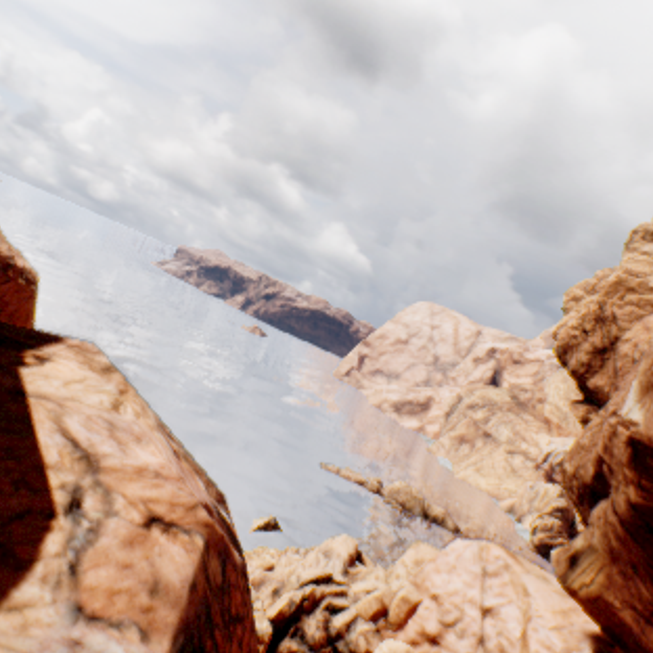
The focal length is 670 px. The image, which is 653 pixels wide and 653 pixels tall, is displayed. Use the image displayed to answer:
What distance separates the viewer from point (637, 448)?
25.3m

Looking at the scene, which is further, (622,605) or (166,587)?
(622,605)

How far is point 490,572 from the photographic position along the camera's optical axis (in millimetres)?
38127

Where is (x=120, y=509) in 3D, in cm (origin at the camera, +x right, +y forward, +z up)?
(-347, 1140, -290)

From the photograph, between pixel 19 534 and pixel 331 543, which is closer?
pixel 19 534

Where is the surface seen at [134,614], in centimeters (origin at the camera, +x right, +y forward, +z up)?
(-282, 1020, -399)

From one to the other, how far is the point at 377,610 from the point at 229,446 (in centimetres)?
3768

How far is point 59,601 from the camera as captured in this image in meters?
9.57

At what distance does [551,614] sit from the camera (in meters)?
35.1

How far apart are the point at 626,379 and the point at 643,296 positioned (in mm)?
38261

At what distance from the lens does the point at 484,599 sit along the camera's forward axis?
1481 inches

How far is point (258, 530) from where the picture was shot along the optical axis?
5663 centimetres

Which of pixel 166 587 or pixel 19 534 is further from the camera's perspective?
pixel 166 587

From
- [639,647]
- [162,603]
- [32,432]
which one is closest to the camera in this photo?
[162,603]

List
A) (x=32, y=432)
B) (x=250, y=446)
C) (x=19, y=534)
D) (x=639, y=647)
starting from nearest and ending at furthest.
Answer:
(x=19, y=534) → (x=32, y=432) → (x=639, y=647) → (x=250, y=446)

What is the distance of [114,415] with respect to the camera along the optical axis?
1346 centimetres

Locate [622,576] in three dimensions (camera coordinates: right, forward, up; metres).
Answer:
(10.57, 27.87, -8.71)

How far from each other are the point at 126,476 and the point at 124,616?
2612 millimetres

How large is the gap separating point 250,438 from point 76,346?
2638 inches

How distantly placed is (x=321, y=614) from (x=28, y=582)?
1270 inches

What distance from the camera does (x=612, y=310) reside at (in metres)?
64.7

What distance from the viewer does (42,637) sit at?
8.96 metres

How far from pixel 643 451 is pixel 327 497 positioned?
52.0 m
